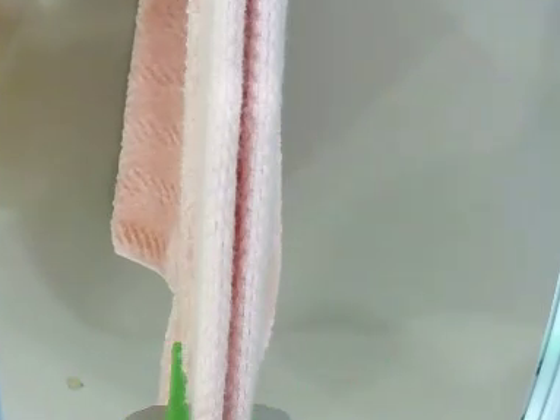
Report the depth value at the point at 401,360. Roughly is fine. Tell me briefly.
Maybe 51 cm.
What's the distance from my viewpoint to the point at 104,419? Roughly is fine. Tell me briefly.
About 54 cm from the camera.
How far is the point at 473,381 from where the picture was taken? Roughly is fine. Tell me briefly.
52 cm, roughly.
